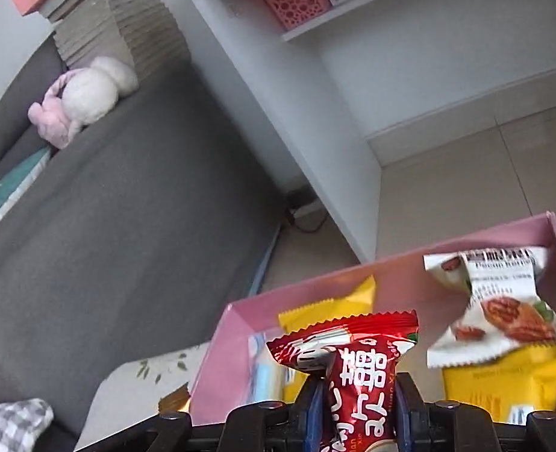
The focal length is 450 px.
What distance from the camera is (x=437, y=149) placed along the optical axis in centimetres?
107.9

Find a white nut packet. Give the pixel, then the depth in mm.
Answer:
[497, 305], 196 mm

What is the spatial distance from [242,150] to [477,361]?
36.88 inches

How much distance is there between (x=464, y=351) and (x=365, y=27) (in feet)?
3.045

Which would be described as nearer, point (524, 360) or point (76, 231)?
point (524, 360)

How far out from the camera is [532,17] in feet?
2.738

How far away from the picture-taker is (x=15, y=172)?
78.9cm

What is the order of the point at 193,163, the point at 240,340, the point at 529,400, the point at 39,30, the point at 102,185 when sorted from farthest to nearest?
the point at 39,30 > the point at 193,163 > the point at 102,185 > the point at 240,340 > the point at 529,400

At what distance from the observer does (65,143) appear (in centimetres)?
80.2

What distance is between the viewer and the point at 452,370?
0.661ft

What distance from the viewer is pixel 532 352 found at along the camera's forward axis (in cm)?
18.2

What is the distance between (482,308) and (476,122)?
960 millimetres

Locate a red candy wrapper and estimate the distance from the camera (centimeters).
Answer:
(359, 390), 11.5 centimeters

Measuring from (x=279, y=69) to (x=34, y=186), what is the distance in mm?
460

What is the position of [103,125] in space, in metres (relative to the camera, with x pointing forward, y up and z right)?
(0.738, 0.179, -0.310)

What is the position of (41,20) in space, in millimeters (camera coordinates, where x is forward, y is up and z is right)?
(1039, 577, -679)

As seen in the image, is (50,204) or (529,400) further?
(50,204)

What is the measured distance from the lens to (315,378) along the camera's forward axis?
0.127 m

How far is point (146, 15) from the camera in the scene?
0.888 meters
